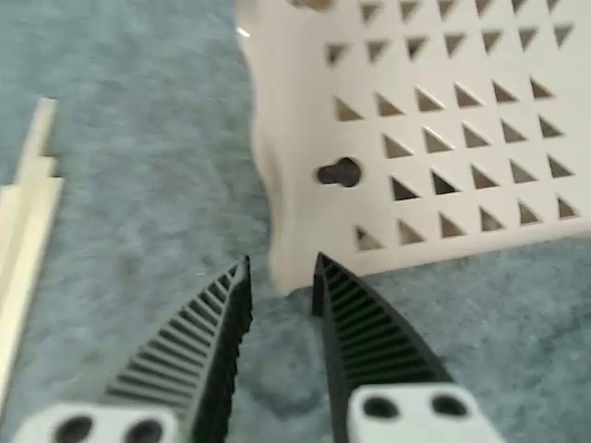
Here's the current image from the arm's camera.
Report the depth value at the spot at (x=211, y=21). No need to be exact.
0.21 m
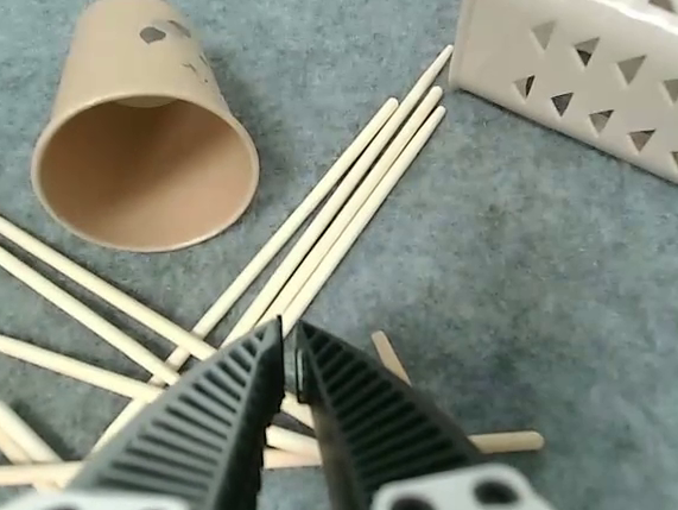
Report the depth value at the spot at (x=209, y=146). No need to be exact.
0.20 m
